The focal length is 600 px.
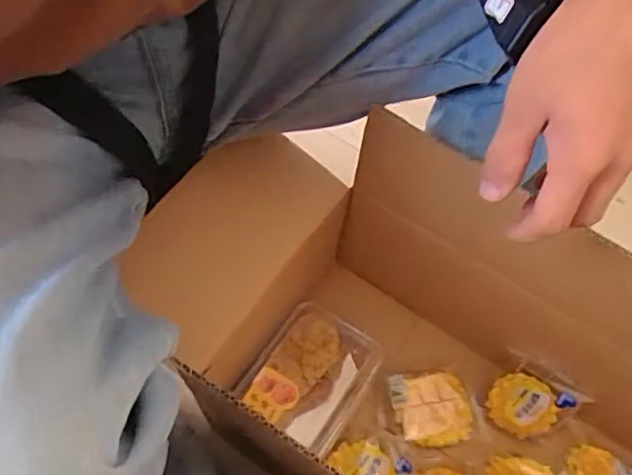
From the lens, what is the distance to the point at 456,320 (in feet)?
2.238

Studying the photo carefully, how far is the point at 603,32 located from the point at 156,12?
257 mm

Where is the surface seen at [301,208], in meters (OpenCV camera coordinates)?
(-0.016, -0.031, 0.653)

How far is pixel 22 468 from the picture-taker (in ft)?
0.639

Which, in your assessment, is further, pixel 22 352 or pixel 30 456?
pixel 22 352

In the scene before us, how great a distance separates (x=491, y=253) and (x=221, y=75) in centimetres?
29.6

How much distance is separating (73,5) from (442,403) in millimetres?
552

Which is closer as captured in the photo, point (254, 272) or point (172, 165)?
point (172, 165)

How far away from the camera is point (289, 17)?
1.499 feet

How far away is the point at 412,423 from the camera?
0.675m

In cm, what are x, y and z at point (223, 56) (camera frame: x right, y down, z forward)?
(-7.4, -14.5, 48.3)

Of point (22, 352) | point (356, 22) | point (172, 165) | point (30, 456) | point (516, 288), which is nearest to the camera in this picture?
point (30, 456)

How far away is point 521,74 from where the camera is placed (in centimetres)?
31.0

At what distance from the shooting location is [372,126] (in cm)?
52.7

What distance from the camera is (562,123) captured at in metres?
0.297

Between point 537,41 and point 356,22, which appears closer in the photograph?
point 537,41

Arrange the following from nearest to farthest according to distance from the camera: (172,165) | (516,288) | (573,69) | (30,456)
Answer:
(30,456)
(573,69)
(172,165)
(516,288)

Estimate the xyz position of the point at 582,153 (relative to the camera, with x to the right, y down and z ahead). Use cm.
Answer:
(13.2, -4.2, 29.8)

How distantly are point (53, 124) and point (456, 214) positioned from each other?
0.357 meters

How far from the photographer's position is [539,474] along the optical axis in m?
0.620

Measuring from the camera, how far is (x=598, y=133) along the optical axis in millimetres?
290

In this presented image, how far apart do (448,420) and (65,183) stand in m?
0.487

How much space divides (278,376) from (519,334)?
264mm
